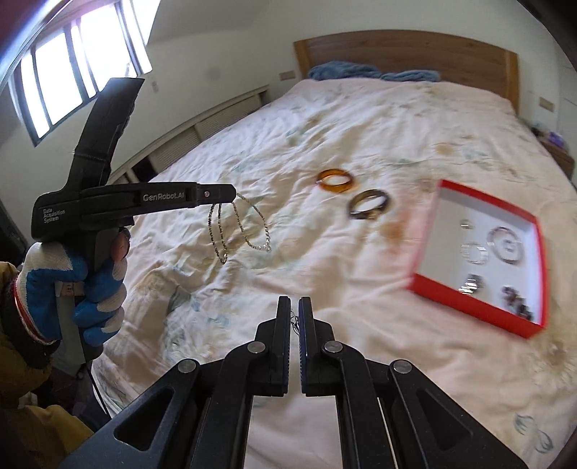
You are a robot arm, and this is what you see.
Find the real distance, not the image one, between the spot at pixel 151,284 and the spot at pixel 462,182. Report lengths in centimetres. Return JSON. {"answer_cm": 59.5}
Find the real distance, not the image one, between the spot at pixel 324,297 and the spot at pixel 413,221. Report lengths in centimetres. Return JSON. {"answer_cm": 18.7}
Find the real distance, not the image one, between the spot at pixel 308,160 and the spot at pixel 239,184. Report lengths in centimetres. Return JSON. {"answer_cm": 16.8}
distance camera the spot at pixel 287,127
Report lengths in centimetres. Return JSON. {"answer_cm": 75.9}
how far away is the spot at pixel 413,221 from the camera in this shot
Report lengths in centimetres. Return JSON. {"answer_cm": 31.2}
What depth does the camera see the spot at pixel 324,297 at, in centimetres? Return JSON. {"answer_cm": 26.8}
